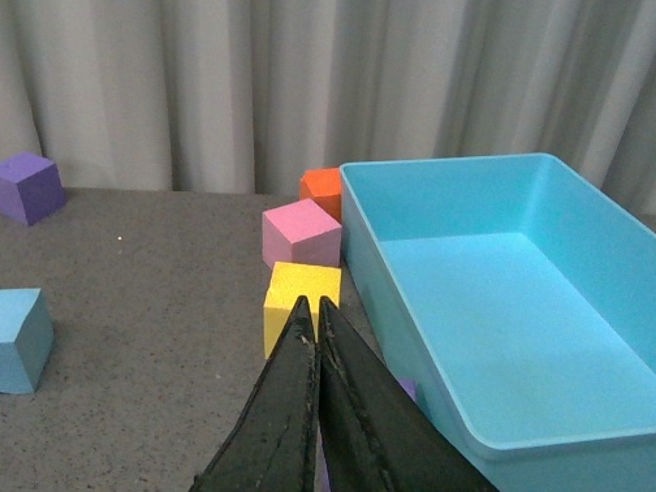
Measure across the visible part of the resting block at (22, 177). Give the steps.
True size ≈ 8.4 cm
Opposite edges: (12, 156), (41, 217)
Size in the image = √((41 - 12)² + (217 - 156)²) = 68 px
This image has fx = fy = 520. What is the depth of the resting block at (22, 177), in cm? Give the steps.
Distance from the camera = focal length × true size / size in the image = 520 × 8.4 / 68 = 64.2 cm
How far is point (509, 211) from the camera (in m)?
0.582
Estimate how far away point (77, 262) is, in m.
0.559
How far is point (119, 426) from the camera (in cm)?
38.8
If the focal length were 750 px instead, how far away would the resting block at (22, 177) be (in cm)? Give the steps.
Distance from the camera = focal length × true size / size in the image = 750 × 8.4 / 68 = 92.6 cm
